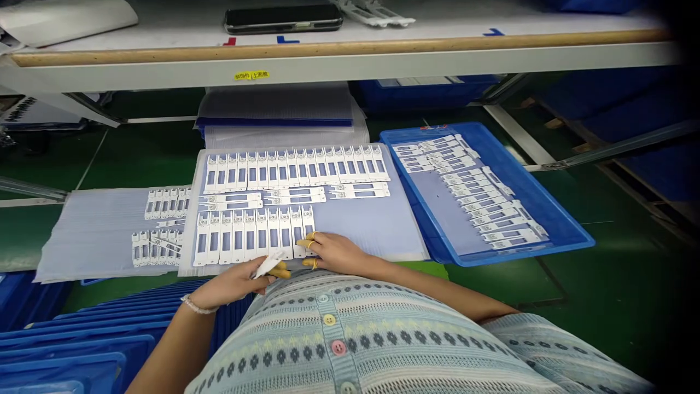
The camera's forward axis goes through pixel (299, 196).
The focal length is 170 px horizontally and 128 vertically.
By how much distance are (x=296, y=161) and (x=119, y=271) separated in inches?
27.71

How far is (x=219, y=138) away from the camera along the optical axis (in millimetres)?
519

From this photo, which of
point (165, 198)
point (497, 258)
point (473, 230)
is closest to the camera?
point (497, 258)

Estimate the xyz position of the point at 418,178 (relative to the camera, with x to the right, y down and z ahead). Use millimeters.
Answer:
(403, -82, 577)

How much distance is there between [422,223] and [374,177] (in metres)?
0.24

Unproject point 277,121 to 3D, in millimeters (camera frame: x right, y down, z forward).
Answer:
(-67, -324, 549)

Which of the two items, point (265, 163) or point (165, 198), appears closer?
point (265, 163)

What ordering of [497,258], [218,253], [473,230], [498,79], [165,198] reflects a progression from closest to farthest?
[218,253] → [497,258] → [473,230] → [165,198] → [498,79]

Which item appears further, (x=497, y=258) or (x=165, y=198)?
(x=165, y=198)

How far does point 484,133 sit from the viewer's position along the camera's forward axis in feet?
1.89

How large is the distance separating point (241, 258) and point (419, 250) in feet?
1.24

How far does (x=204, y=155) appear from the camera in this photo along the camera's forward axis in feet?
1.49

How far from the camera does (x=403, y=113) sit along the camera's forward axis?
88.7 cm

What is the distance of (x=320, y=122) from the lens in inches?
21.69

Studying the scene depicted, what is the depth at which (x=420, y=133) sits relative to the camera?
62.3 cm

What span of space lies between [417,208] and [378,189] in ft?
0.57

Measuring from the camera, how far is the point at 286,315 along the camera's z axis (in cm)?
18.3

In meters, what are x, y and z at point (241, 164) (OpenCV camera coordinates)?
(-0.146, -0.110, 0.438)

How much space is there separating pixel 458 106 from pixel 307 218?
112.7cm

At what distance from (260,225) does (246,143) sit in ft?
1.10

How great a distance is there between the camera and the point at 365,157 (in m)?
0.45

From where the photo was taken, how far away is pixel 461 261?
0.40 metres
